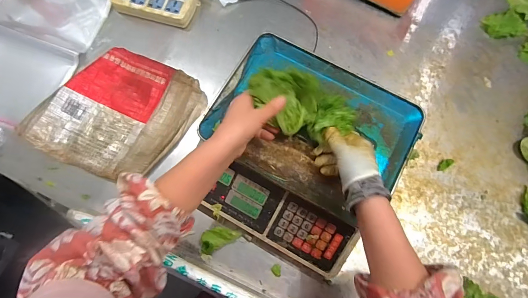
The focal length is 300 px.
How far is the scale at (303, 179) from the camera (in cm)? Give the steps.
Edge pixels: (218, 94), (394, 189)
Physical span: about 36.5 cm
Span in the image = sqrt((394 - 218)^2 + (189 - 94)^2) = 200 px
Depth = focal length * physical span / span in the image = 300 * 36.5 / 200 = 54.8 cm
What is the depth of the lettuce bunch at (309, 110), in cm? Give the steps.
Edge pixels: (260, 69), (348, 133)
Physical span: about 16.3 cm
Span in the image = sqrt((348 - 260)^2 + (133 - 69)^2) = 109 px
Depth = focal length * physical span / span in the image = 300 * 16.3 / 109 = 44.9 cm
